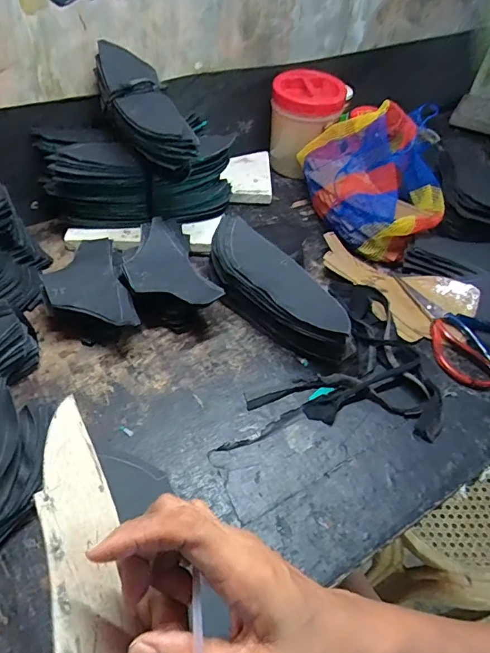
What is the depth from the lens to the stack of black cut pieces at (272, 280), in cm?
55.2
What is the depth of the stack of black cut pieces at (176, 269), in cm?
56.6
